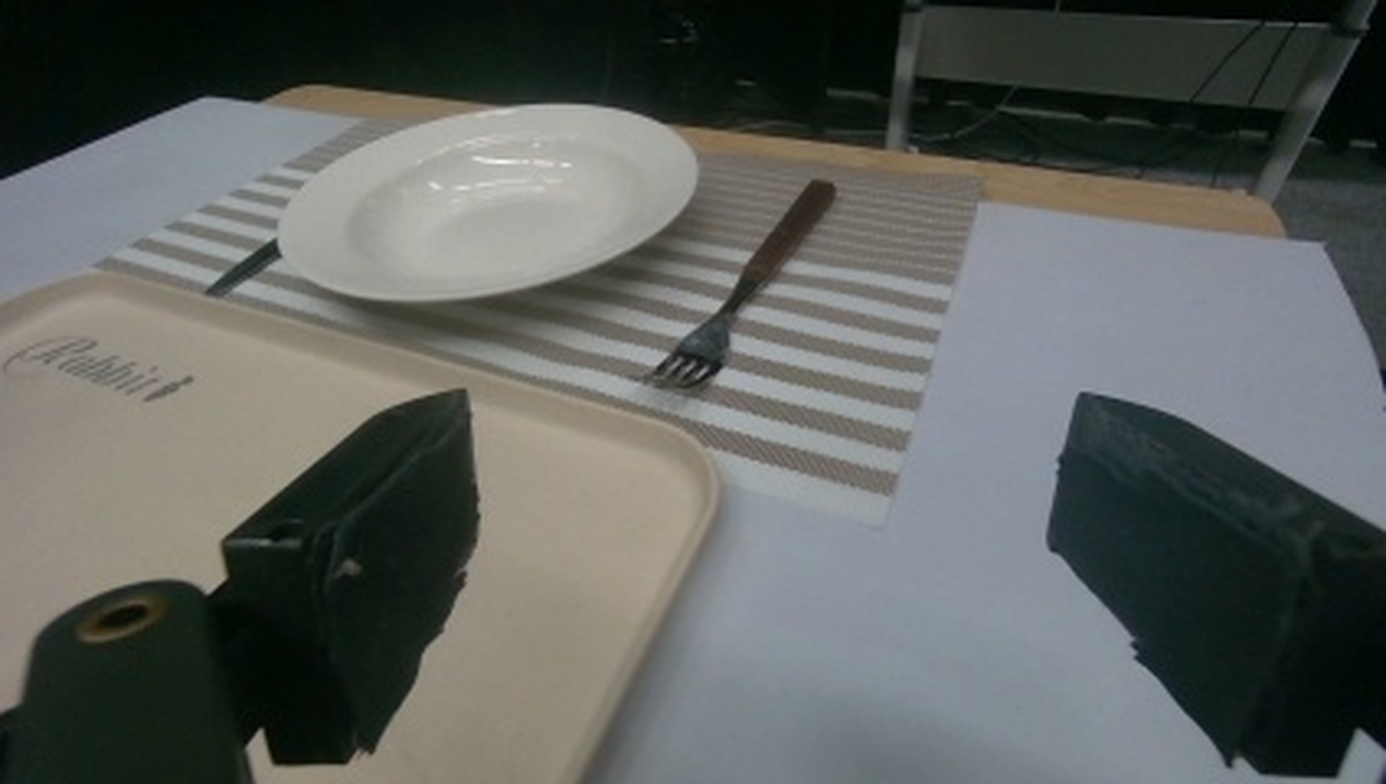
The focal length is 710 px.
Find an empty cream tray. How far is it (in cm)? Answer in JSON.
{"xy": [148, 442], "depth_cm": 28.5}
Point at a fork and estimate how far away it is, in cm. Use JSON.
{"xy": [743, 289], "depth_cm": 33.9}
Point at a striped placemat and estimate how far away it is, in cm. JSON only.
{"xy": [851, 360], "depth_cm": 30.1}
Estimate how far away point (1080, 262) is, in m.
0.345
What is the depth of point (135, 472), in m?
0.273
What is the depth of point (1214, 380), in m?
0.280
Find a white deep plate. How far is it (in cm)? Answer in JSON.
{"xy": [488, 197], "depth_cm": 41.8}
